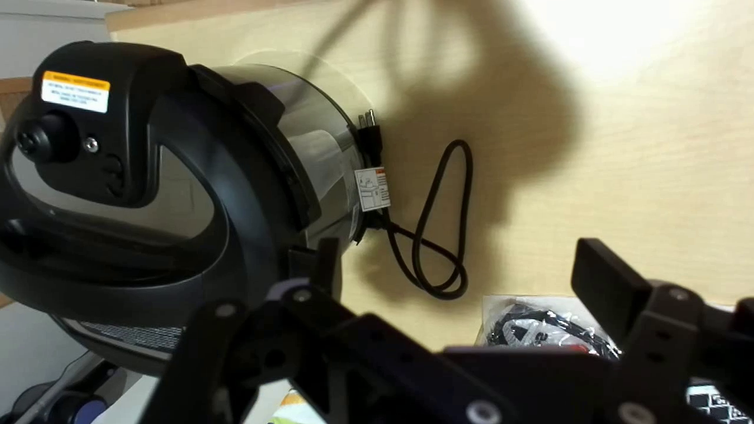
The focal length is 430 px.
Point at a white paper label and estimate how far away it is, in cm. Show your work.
Pixel: (77, 92)
Edges: (72, 106), (78, 76)
Span in the image = sqrt((78 - 72)^2 + (106 - 76)^2) = 31 px
Real span ≈ 2.0 cm
Distance from the camera = focal length * real span / span in the image = 430 * 2.0 / 31 = 27.7 cm
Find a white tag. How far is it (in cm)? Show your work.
Pixel: (370, 177)
Edges: (369, 168), (377, 208)
Span in the image = sqrt((377 - 369)^2 + (208 - 168)^2) = 41 px
Real span ≈ 4.5 cm
Distance from the camera = focal length * real span / span in the image = 430 * 4.5 / 41 = 47.2 cm
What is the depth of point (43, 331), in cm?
112.6
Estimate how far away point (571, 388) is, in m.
0.086
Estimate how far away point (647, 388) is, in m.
0.075
